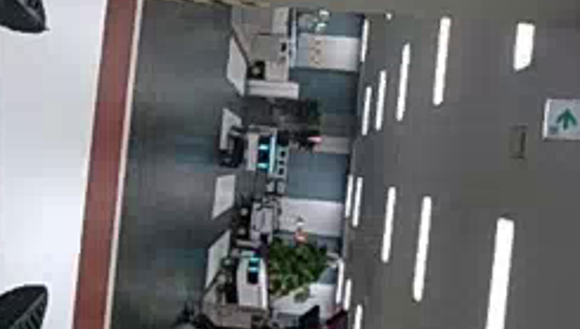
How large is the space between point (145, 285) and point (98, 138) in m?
1.556

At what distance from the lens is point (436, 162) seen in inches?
251.53

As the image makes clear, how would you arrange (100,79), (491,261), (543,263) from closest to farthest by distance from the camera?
(100,79)
(543,263)
(491,261)

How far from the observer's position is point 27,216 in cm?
47.8

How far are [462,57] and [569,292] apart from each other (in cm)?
322.5

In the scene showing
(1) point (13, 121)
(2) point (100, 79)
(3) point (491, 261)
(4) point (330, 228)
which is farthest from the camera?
(4) point (330, 228)

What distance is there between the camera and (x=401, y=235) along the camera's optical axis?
7762 millimetres

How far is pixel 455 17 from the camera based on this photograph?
110.99 inches

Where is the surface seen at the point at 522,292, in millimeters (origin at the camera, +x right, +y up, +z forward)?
(1611, -893, 3728)

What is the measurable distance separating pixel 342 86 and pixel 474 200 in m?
7.158

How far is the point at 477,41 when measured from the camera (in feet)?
17.328

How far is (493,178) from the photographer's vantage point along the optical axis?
4.484 m

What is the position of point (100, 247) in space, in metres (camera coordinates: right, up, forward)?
(-1.108, -0.484, 2.927)

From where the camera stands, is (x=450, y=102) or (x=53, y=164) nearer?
(x=53, y=164)

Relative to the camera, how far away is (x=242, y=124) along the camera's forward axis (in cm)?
887.3

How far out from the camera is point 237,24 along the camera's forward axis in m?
6.975

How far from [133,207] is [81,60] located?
9.899 feet

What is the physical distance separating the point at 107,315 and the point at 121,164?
0.947 metres

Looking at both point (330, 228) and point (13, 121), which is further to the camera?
point (330, 228)

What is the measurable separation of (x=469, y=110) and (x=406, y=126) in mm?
3193

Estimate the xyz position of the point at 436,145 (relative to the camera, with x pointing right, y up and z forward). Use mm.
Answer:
(1785, 235, 6466)

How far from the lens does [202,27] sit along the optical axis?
4970 mm

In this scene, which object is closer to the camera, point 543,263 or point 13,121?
point 13,121
